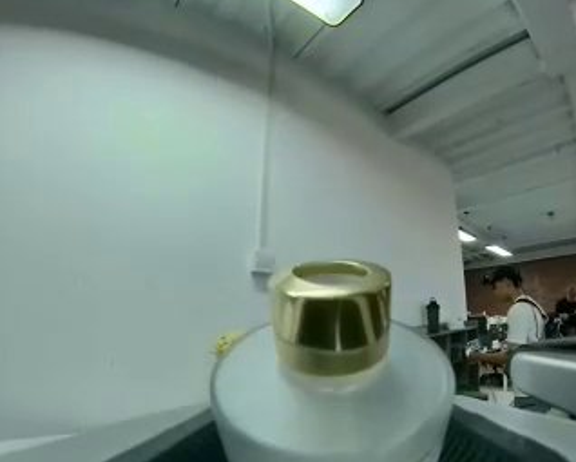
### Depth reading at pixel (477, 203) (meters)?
In camera coordinates, pixel (477, 203) has a depth of 3.06 m.

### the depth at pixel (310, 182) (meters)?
The distance from the camera to pixel (310, 182) is 1.34 m.

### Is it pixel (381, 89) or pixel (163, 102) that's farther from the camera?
Of pixel (381, 89) and pixel (163, 102), the camera is farther from pixel (381, 89).

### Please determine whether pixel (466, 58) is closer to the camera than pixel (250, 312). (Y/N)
N

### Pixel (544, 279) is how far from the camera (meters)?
Relative to the camera, pixel (544, 279) sits at a depth of 3.54 m.

